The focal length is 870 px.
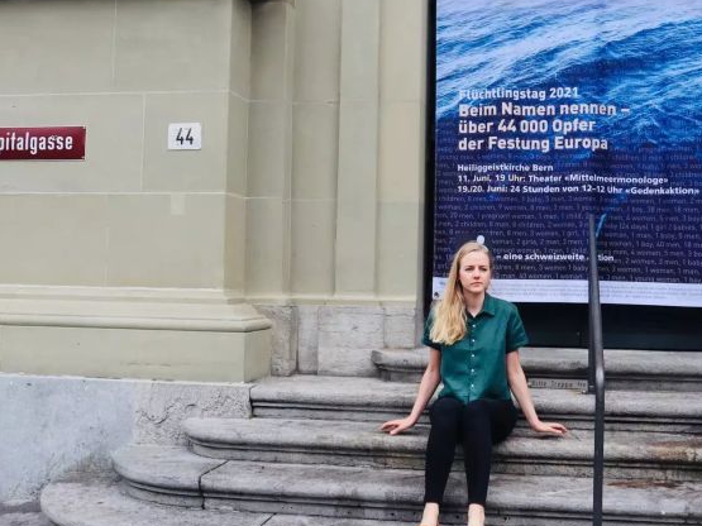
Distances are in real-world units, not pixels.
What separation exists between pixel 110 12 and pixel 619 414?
4.34m

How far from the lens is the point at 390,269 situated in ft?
20.6

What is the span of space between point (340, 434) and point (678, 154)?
310 cm

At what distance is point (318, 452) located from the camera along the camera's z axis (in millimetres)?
5053

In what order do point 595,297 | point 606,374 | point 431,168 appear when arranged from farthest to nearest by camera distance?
point 431,168 → point 606,374 → point 595,297

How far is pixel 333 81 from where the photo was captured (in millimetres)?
6404

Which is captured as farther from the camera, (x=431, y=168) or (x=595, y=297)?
(x=431, y=168)

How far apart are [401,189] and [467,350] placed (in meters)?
1.90

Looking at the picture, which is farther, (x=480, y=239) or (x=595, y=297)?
(x=480, y=239)

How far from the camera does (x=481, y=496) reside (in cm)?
424

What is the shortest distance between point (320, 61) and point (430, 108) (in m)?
0.90

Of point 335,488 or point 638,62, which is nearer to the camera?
point 335,488

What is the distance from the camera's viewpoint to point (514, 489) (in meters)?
4.50

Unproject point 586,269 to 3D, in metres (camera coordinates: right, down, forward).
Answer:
(1.68, 0.05, 6.15)

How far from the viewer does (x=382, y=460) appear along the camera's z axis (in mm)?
4953

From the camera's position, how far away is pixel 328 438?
5.03 metres

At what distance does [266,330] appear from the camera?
6.14 metres

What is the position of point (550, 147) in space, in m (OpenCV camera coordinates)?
(1.44, -0.83, 6.19)

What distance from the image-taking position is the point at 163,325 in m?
5.81

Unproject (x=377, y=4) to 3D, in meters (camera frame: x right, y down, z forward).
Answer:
(0.19, -1.89, 6.30)

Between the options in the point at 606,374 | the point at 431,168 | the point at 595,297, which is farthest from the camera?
the point at 431,168

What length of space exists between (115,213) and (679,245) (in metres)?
3.94

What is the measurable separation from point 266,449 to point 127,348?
133 centimetres
